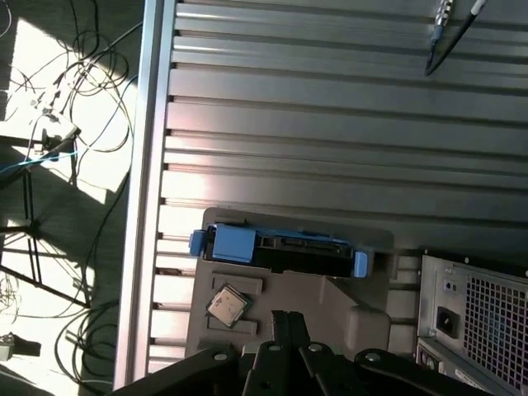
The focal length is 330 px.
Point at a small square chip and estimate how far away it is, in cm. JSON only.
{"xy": [226, 304], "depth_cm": 35.1}
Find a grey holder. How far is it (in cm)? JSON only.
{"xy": [331, 301], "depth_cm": 32.4}
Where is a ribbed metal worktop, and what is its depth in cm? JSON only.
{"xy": [331, 124], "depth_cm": 38.0}
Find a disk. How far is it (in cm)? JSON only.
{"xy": [280, 247], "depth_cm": 22.0}
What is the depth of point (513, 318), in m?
0.25
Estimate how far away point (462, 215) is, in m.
0.38
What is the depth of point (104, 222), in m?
1.20
